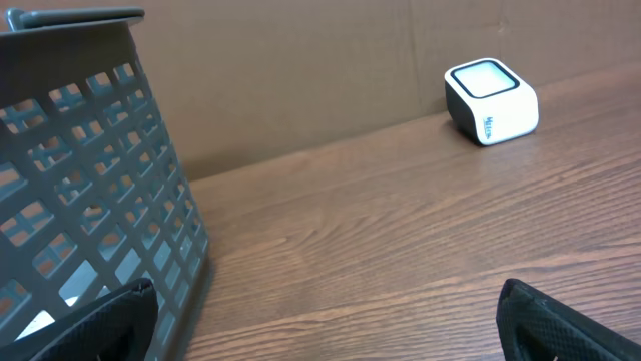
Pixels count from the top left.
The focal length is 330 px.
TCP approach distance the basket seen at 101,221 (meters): 0.11
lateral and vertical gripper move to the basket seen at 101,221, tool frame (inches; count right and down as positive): [-6, 2]
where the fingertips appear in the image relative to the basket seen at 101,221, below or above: below
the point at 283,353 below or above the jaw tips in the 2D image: below
